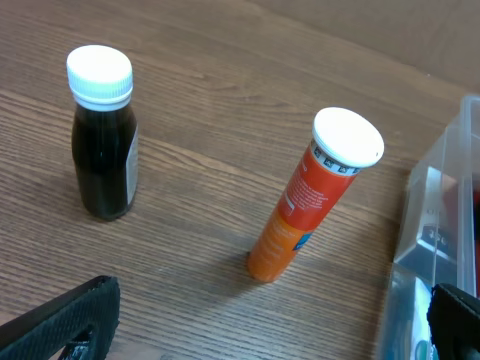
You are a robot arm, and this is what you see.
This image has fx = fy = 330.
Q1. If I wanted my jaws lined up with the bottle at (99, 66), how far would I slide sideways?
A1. From here, 8.5 centimetres left.

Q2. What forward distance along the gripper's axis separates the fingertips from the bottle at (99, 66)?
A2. That'd be 9.6 centimetres.

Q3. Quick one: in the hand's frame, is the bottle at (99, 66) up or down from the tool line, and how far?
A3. It's 5.3 centimetres up.

